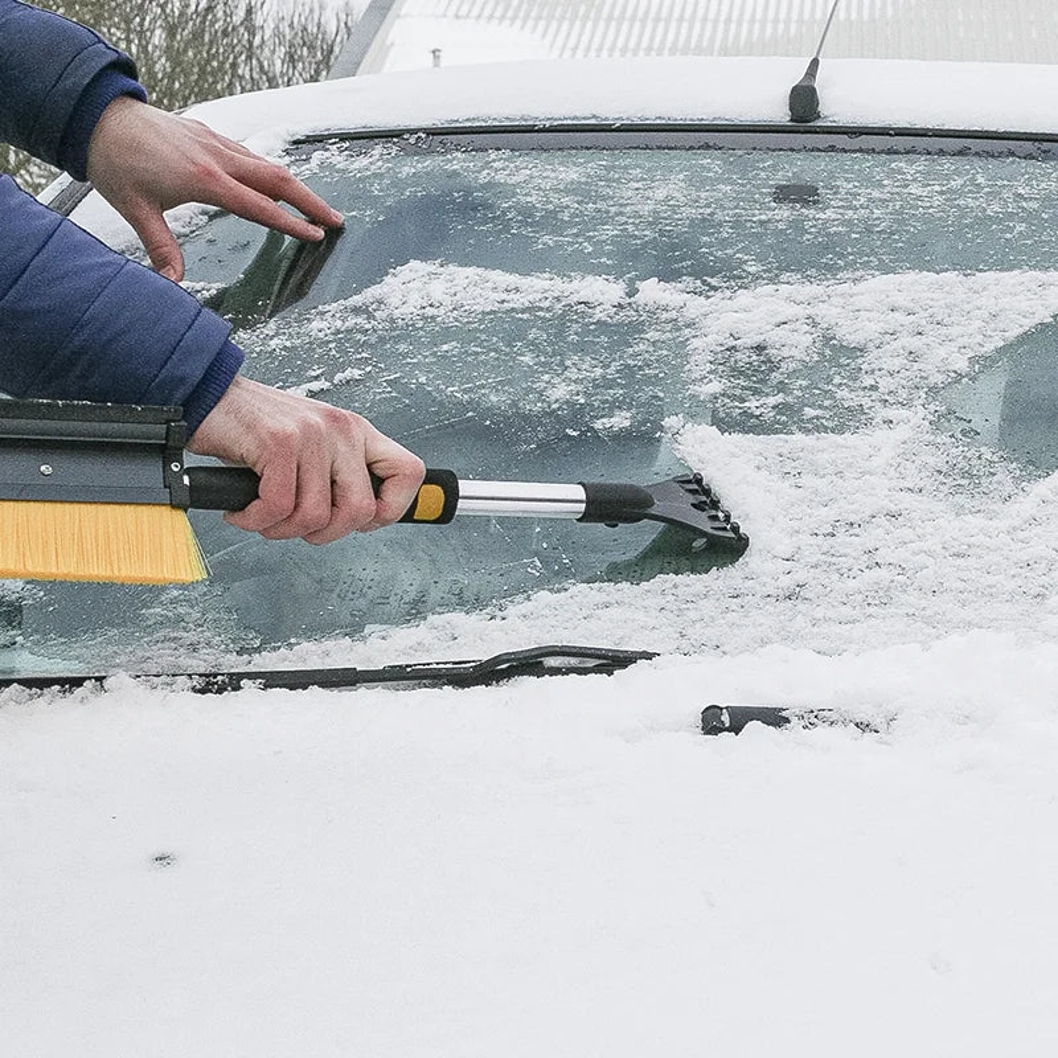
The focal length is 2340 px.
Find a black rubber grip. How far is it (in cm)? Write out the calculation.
Location: (246, 491)
Edge pixels: (191, 486), (458, 499)
Apparent size = sqrt((458 - 191)^2 + (499 - 486)^2) = 267 px
Real size ≈ 17.5 cm
Depth = focal length * real size / apparent size = 2340 * 17.5 / 267 = 153.4 cm
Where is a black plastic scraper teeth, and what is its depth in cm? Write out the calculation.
Location: (696, 513)
Edge pixels: (655, 484), (747, 546)
Apparent size = sqrt((747 - 655)^2 + (546 - 484)^2) = 111 px
Real size ≈ 8.2 cm
Depth = focal length * real size / apparent size = 2340 * 8.2 / 111 = 172.9 cm
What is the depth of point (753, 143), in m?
2.16
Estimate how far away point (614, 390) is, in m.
1.89
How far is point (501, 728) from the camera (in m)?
1.52
